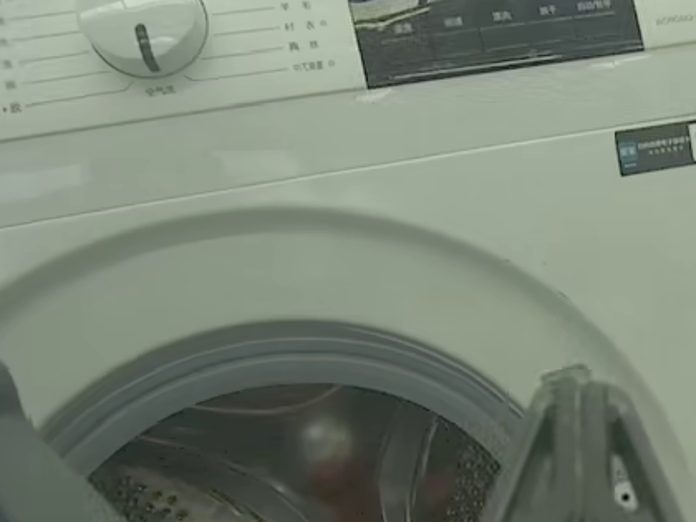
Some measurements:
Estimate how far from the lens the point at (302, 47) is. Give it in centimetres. 41.5 cm
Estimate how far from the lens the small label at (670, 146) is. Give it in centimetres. 41.2 cm
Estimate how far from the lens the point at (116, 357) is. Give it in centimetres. 39.9 cm
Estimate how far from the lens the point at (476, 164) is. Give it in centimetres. 41.6 cm
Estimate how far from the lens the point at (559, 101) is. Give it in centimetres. 41.4 cm
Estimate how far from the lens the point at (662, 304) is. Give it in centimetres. 41.2 cm
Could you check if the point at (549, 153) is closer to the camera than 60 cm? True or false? true
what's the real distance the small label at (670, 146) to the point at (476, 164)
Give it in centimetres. 10.6 cm
